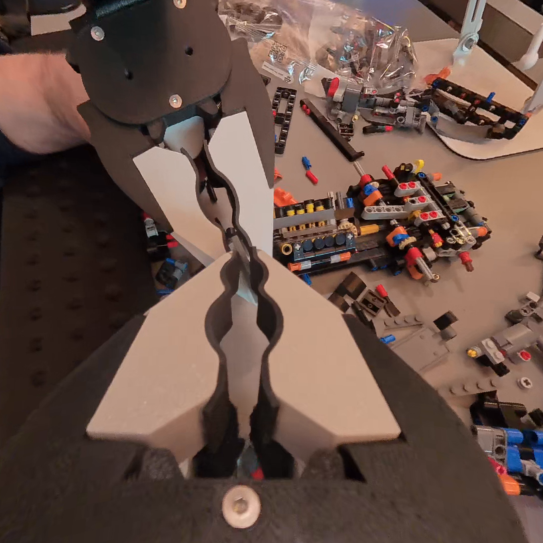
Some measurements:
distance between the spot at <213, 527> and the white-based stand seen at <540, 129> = 502 millimetres
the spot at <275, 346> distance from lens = 84 millimetres
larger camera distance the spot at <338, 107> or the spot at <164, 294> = The spot at <338, 107>
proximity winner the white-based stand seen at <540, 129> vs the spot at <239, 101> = The spot at <239, 101>
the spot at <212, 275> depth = 110 millimetres
